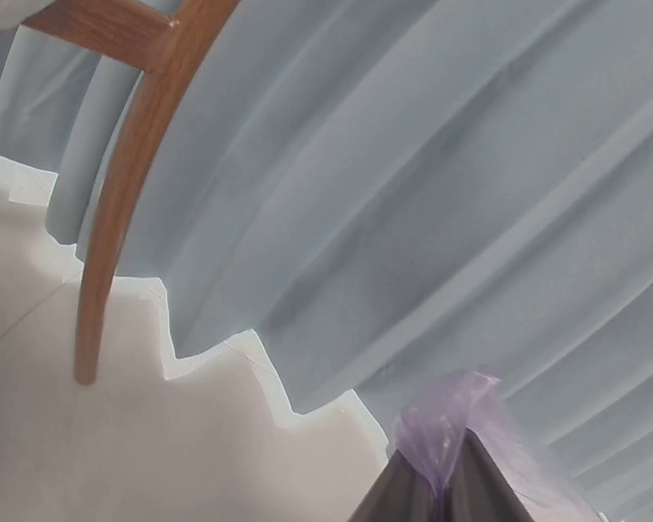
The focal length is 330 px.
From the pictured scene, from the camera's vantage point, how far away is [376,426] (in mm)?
540

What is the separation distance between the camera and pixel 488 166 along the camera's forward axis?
0.310 m

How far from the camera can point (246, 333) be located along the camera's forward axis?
53.0cm

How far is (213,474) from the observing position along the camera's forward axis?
39.9cm

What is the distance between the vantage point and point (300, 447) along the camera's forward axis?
501 mm

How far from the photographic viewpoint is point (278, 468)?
0.460 m

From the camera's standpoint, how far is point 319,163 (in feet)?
1.051

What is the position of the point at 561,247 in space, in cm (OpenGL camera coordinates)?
(29.2, 1.8, -34.9)

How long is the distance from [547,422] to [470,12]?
23.43 inches

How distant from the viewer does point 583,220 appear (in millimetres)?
331

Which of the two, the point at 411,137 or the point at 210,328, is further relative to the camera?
the point at 210,328

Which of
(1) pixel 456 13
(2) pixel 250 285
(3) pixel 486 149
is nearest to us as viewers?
(1) pixel 456 13

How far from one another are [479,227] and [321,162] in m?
0.175

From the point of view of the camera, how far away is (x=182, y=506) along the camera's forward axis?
345 mm

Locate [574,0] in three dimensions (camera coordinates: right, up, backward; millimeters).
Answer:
(246, 294, -235)

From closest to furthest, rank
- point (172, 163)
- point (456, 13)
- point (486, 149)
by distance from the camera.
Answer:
point (456, 13)
point (486, 149)
point (172, 163)

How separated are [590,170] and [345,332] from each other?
344 millimetres

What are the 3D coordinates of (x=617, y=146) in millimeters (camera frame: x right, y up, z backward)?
(285, 121, -240)

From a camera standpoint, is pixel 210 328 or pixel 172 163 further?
pixel 210 328

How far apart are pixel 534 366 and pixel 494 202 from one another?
24.0 cm

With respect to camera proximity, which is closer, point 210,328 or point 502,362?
point 502,362

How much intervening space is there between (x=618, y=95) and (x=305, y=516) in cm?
66.4

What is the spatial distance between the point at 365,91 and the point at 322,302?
0.261 meters
